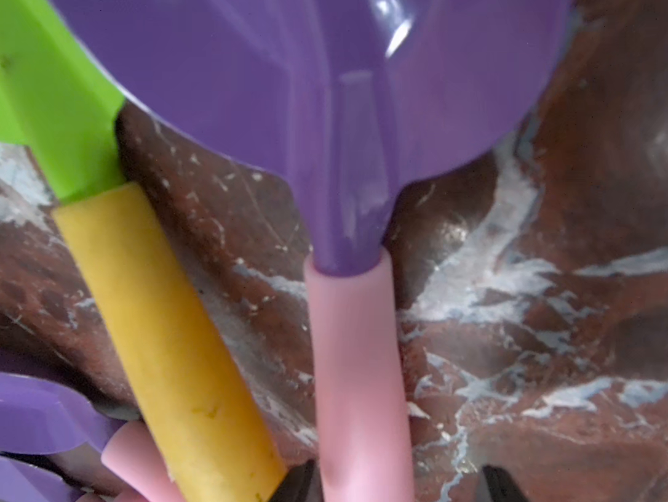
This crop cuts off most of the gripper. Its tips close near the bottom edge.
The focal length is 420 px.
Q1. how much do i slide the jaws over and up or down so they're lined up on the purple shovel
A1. left by 0.7 centimeters, up by 3.1 centimeters

